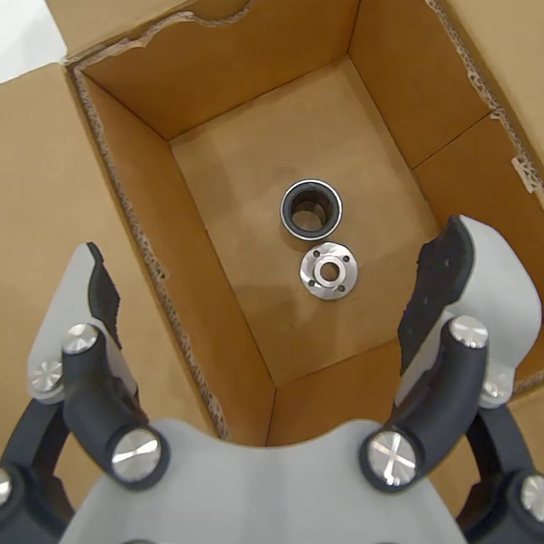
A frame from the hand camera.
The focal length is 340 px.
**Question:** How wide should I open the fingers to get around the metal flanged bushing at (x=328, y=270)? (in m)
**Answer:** 0.056

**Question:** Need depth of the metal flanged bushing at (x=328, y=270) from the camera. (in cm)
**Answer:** 33.3

